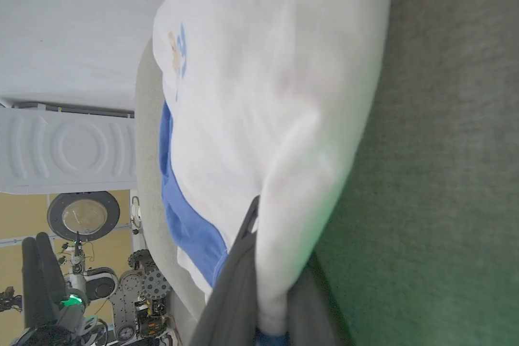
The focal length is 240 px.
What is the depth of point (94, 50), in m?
0.71
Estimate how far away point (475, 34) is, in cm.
7.6
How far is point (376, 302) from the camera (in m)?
0.10
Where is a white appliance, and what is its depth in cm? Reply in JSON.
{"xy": [64, 148], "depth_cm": 108.4}
